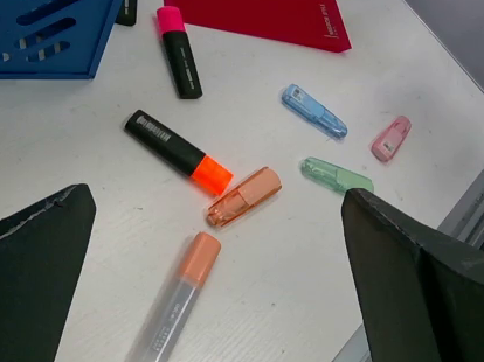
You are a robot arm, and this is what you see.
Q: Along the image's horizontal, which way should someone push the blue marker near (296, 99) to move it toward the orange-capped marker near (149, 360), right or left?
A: left
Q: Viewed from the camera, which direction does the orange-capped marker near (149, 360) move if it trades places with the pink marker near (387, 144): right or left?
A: right
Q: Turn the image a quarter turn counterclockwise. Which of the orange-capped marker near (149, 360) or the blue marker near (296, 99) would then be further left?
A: the blue marker
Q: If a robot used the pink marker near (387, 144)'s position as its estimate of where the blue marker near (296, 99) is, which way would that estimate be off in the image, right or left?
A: right
